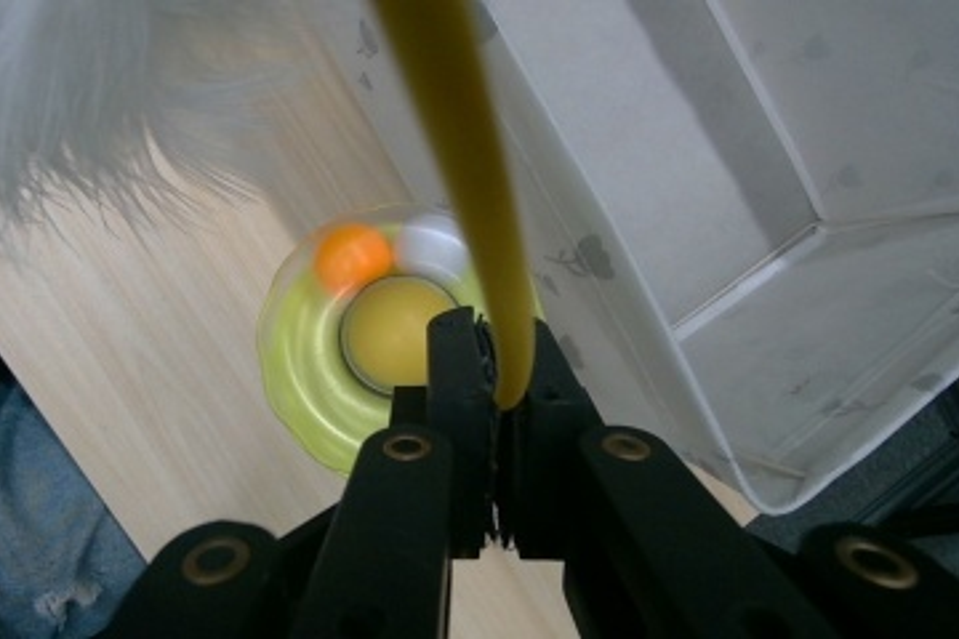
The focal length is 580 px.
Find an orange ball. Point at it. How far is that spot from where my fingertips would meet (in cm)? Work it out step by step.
Where the fingertips would meet: pixel (476, 352), depth ≈ 11.2 cm
Orange ball: pixel (355, 248), depth ≈ 16.4 cm
Forward = object depth − fingertip depth = 16.4 − 11.2 = 5.2 cm
Right of the fingertips ≈ -3.0 cm
Down from the fingertips ≈ -2.6 cm
Straight-line distance = √(forward² + right² + down²) = √(5.2² + (-3.0)² + (-2.6)²) = 6.5 cm
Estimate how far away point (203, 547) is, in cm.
5.9
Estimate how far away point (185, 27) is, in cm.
36.6
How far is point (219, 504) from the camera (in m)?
0.364
